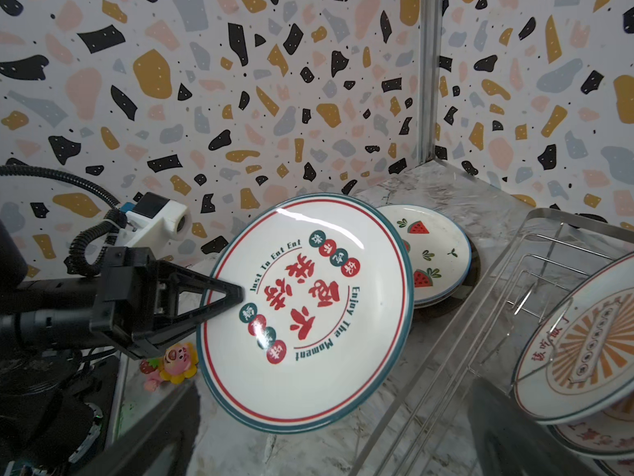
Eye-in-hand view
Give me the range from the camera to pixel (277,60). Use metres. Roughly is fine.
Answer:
0.52
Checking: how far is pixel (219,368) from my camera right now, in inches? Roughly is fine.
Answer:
10
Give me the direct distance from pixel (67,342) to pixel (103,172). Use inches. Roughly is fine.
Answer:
15
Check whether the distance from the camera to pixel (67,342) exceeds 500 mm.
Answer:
no
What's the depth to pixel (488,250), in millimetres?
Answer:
435
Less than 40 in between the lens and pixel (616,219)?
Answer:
yes
